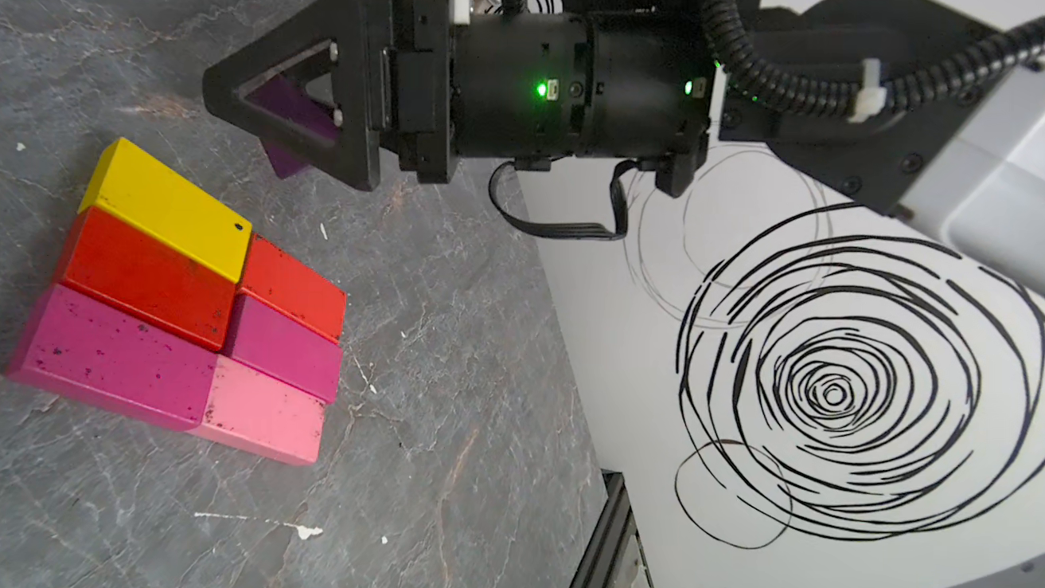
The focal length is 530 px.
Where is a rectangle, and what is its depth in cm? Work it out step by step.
Location: (123, 268)
Edge pixels: (134, 316), (166, 245)
Size in the image = √((166 - 134)² + (316 - 245)²) = 78 px
Real size ≈ 2.9 cm
Depth = focal length × real size / size in the image = 530 × 2.9 / 78 = 19.7 cm
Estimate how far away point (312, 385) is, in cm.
25.4
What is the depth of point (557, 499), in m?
0.495
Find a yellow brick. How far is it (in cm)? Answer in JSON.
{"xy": [139, 188], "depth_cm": 20.3}
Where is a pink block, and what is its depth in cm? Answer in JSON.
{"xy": [91, 354], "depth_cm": 17.6}
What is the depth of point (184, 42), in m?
0.253
